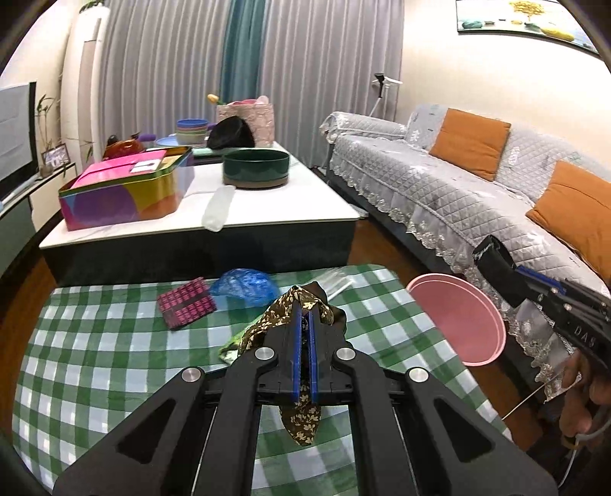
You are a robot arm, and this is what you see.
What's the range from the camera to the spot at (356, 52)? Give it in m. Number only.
1.644
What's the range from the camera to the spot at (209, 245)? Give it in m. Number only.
0.321
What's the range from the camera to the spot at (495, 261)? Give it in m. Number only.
0.154
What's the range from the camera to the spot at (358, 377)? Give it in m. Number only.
0.066
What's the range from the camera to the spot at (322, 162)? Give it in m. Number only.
2.238
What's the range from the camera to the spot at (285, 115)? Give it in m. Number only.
1.885
